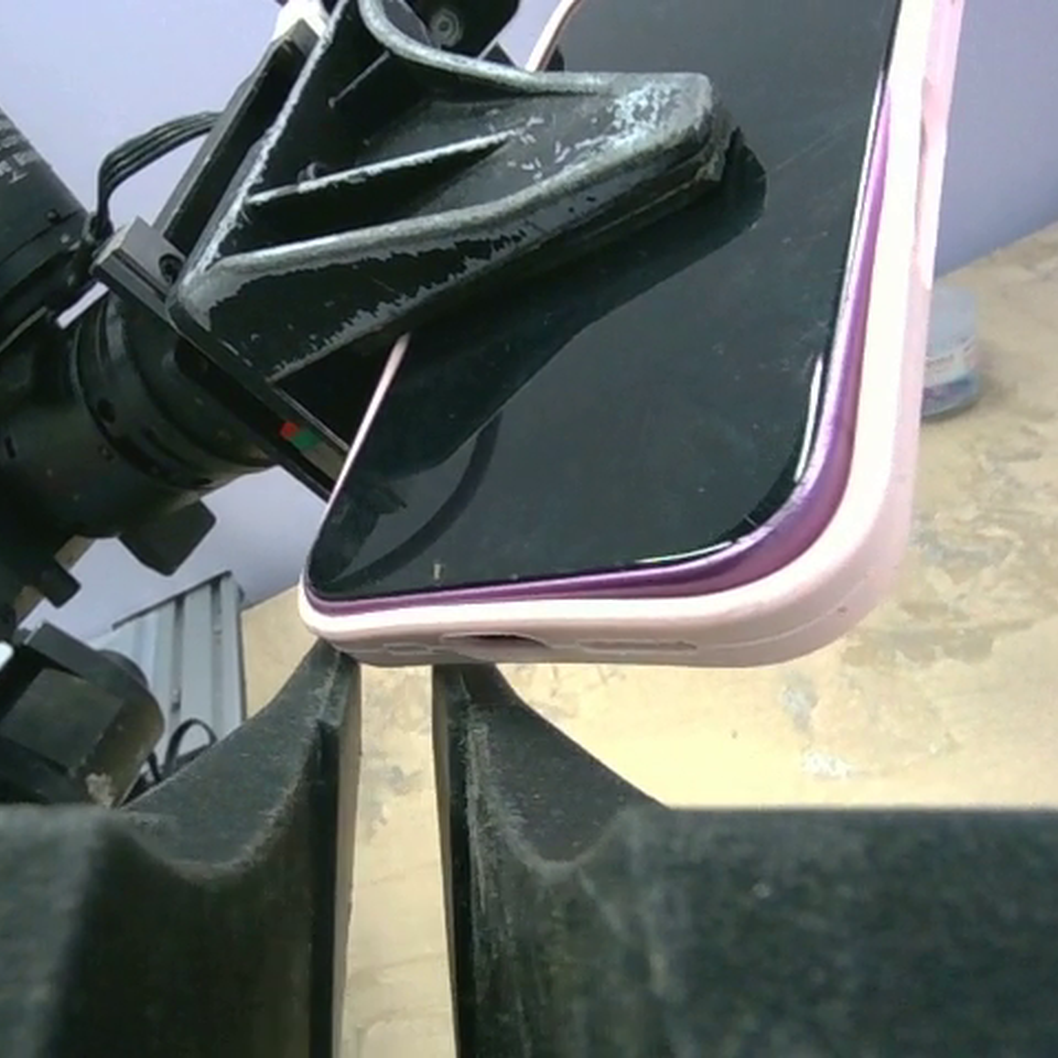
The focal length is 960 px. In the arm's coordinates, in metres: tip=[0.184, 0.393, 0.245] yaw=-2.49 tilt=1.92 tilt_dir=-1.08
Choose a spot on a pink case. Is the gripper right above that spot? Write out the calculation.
Pink case: pixel (834, 578)
Where the gripper would land: below the picture
Gap right in the picture ≈ 0.051 m
Gap up in the picture ≈ -0.057 m (as if seen from straight overhead; perspective puts the point's pixel above the landing spot)
Picture right, in the arm's axes = (cos(yaw), sin(yaw)) = (cos(-2.49), sin(-2.49)) = (-0.795, -0.606)
Picture up, in the arm's axes = (-sin(yaw), cos(yaw)) = (0.606, -0.795)
Move = gap right × picture right + gap up × picture up = 0.051 × (-0.795, -0.606) + (-0.057) × (0.606, -0.795) = (-0.075, 0.014) m
Target = tip + move = (0.184, 0.393) + (-0.075, 0.014) = (0.109, 0.407) m
Distance to move = √((-0.075)² + 0.014²) = 0.076 m
Lined up (within 0.02 m)? 0.076 ≥ 0.02, so no
